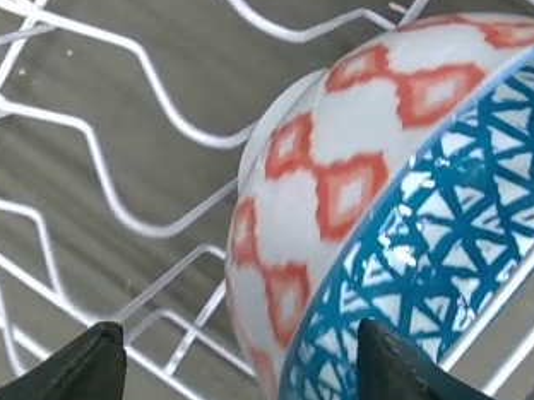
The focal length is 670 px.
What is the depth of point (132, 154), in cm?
25.5
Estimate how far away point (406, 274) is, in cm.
20.9
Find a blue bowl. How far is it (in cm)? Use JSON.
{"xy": [430, 209], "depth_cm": 20.6}
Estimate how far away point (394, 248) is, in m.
0.208
